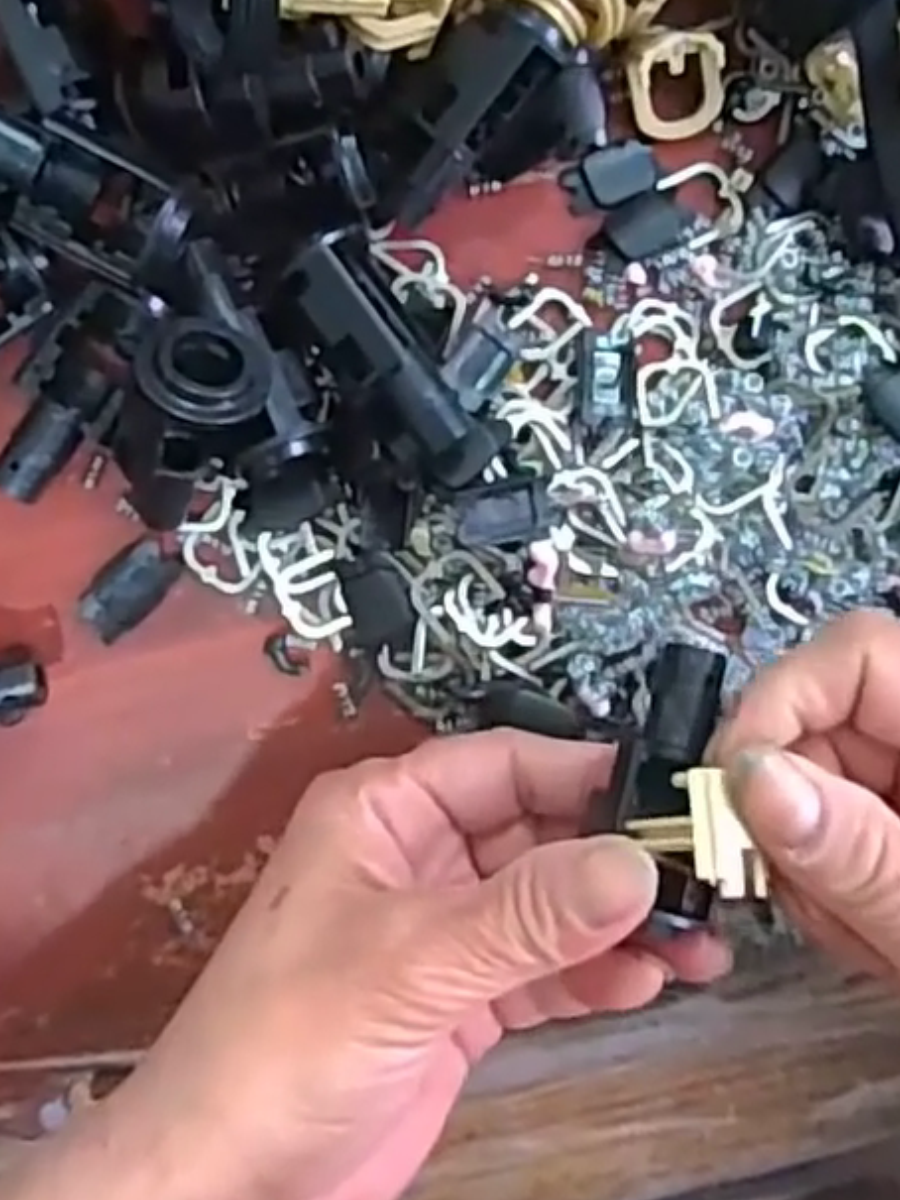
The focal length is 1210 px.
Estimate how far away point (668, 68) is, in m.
0.28
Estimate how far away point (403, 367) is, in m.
0.26
